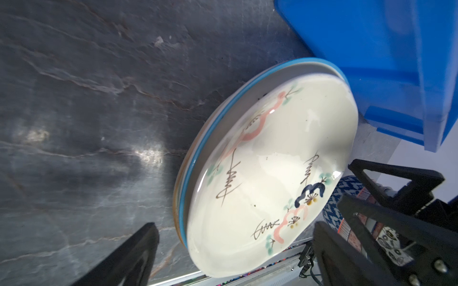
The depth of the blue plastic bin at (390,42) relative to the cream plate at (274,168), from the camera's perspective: closer.
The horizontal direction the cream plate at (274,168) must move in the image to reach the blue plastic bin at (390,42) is right.
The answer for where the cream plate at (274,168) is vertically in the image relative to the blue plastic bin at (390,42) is down.
